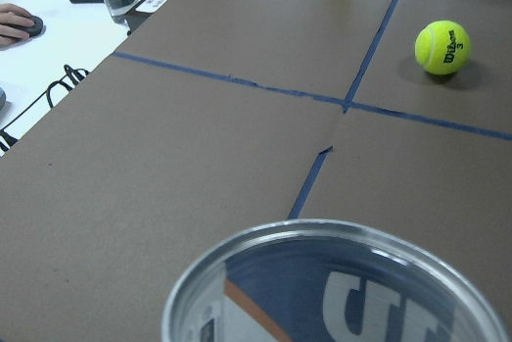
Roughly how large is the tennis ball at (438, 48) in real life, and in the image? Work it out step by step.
True size ≈ 6.6 cm
Edge pixels: (415, 48), (470, 48)
Apparent size = 470 - 415 = 55 px
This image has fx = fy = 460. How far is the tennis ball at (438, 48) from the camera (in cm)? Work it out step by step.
Distance from the camera = focal length × true size / apparent size = 460 × 6.6 / 55 = 55.2 cm
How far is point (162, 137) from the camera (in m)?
0.585
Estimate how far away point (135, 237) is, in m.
0.482
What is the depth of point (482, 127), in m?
0.531
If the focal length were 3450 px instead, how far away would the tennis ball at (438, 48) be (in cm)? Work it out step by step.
Distance from the camera = focal length × true size / apparent size = 3450 × 6.6 / 55 = 414.0 cm
